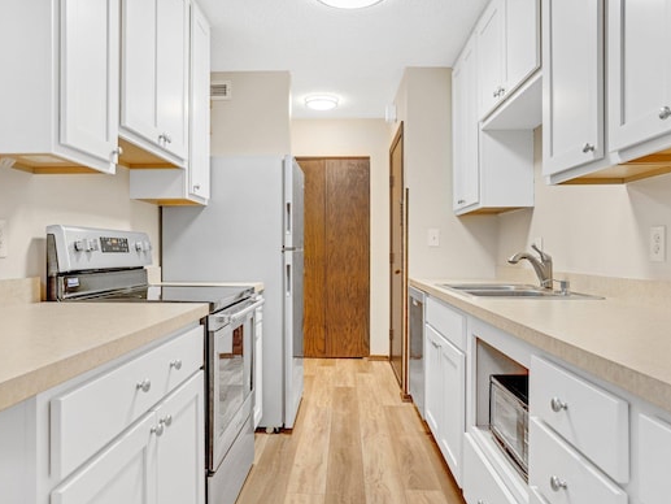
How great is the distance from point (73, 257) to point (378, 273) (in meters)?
3.52

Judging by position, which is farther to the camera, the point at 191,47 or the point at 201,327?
the point at 191,47

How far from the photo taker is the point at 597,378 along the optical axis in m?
0.97

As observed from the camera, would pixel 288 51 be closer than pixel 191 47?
No

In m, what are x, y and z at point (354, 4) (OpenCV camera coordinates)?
(0.09, -1.17, 2.37)

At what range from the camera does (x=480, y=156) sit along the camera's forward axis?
2896 millimetres

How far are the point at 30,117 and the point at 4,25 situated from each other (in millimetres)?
255

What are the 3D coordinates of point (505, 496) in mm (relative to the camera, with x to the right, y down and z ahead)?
(489, 706, 1463)

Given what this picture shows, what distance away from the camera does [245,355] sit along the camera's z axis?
2.29 metres

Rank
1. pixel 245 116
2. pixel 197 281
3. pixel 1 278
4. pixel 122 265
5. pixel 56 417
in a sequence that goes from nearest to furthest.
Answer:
pixel 56 417
pixel 1 278
pixel 122 265
pixel 197 281
pixel 245 116

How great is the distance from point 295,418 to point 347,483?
0.90 meters

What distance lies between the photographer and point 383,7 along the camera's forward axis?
2.66m

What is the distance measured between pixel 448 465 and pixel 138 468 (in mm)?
1598

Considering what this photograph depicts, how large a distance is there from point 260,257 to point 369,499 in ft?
4.55

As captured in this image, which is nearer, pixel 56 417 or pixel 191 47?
pixel 56 417

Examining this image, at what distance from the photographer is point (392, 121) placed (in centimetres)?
417

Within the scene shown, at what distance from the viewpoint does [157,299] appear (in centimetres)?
176

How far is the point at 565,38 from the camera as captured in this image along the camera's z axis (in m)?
1.71

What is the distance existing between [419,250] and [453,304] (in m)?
1.35

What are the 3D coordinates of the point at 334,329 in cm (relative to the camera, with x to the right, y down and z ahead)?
(-2, 78, 503)

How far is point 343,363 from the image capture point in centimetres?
481

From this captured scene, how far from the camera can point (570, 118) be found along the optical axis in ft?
5.45

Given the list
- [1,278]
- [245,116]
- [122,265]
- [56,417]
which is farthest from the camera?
[245,116]
